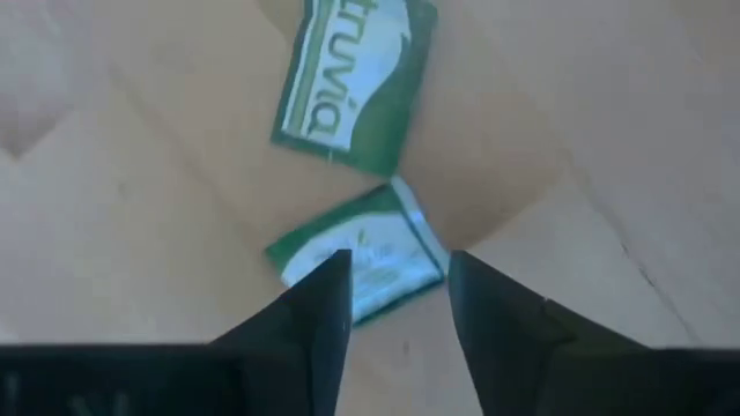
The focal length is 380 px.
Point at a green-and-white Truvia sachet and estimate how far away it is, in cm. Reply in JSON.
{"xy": [361, 47], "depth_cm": 11.3}
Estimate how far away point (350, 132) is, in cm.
11.9
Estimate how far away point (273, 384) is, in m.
0.040
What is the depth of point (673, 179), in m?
0.120
